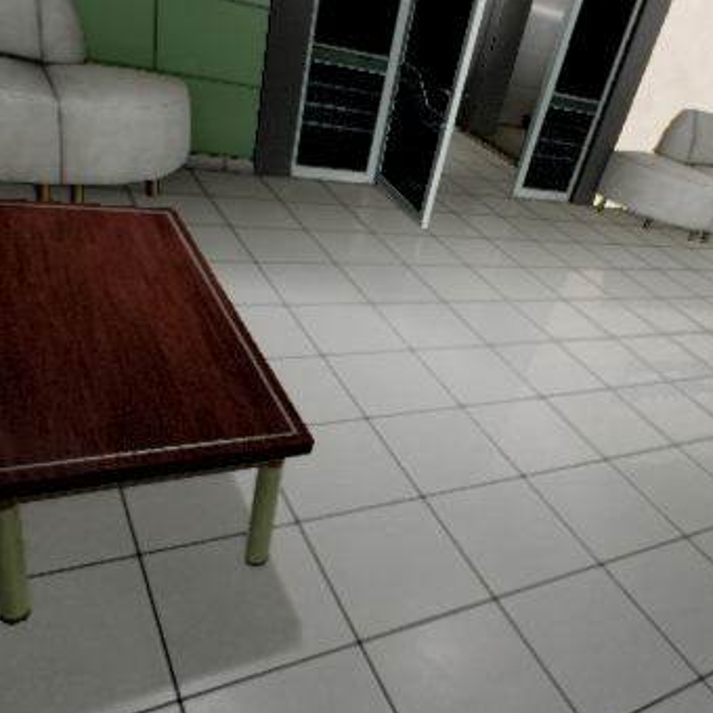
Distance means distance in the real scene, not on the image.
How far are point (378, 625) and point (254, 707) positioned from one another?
17.0 inches

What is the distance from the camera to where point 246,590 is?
2.01 m

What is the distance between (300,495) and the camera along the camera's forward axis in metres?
2.40

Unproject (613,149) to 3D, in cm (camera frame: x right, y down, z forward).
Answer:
(260, -204, 659)

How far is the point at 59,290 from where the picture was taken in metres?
2.25

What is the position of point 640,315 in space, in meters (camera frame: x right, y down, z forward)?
(2.03, -0.28, 4.56)

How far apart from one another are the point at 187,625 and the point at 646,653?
4.71 feet

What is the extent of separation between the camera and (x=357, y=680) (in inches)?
71.0

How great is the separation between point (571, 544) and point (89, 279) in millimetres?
1928

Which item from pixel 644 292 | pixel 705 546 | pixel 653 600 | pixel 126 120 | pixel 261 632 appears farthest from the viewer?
pixel 644 292

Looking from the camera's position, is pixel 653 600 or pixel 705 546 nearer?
pixel 653 600

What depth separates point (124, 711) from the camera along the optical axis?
165cm

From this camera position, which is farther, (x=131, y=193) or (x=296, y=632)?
(x=131, y=193)

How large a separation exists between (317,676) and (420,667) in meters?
0.30

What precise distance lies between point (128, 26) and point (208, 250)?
5.41ft

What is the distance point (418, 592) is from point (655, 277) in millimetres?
4205

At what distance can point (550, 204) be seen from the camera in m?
6.56

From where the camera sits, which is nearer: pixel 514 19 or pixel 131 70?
pixel 131 70

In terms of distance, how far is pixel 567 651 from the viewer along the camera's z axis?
1992mm

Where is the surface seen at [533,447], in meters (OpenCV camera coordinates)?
(0.81, 0.42, 2.92)

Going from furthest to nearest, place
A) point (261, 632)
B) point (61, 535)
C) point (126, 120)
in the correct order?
point (126, 120) → point (61, 535) → point (261, 632)

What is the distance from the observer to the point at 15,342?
1.96 metres

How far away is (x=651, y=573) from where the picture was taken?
92.6 inches
